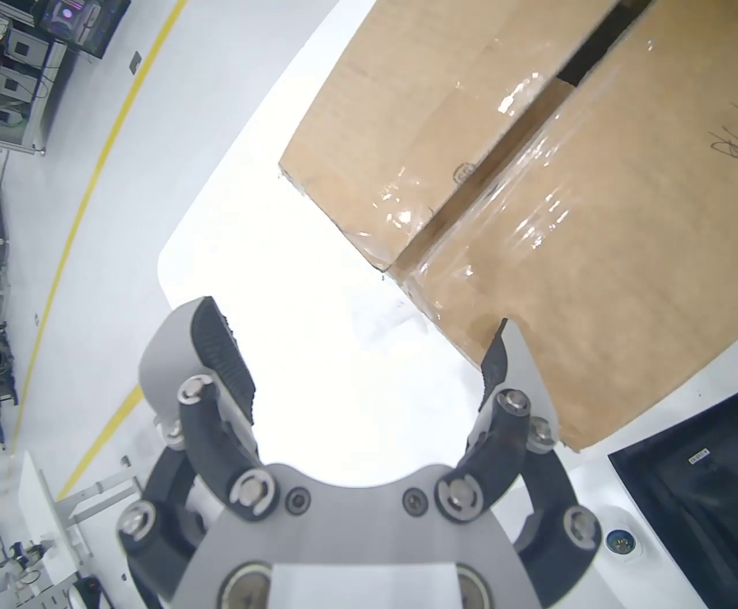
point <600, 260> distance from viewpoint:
0.12 metres
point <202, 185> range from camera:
1.34 metres
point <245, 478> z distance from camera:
0.06 metres
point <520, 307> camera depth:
0.13 metres
